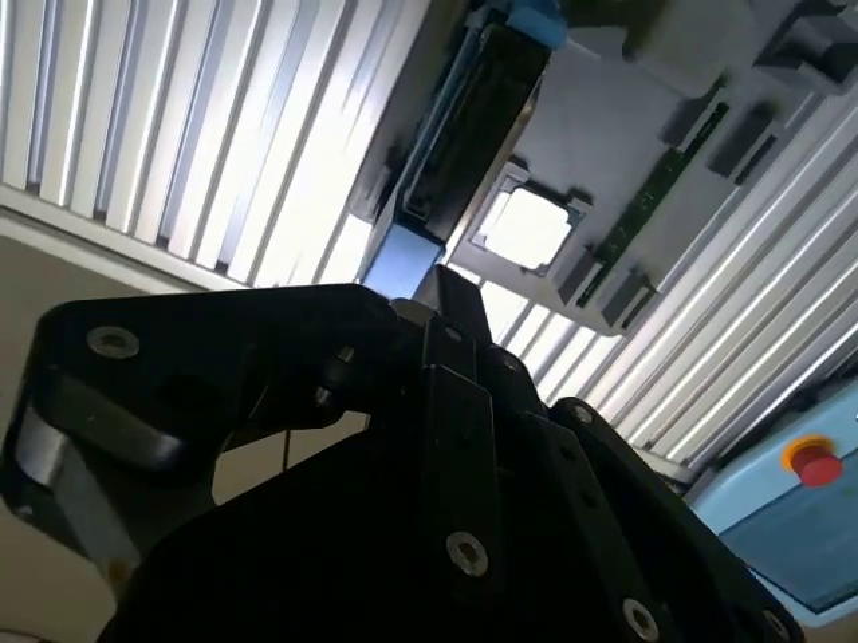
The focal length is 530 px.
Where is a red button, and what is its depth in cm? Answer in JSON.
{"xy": [814, 462], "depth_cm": 37.5}
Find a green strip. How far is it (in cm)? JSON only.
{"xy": [675, 161], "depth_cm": 29.3}
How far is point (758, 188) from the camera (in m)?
0.33
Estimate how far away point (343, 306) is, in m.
0.11
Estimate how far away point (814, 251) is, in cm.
34.7
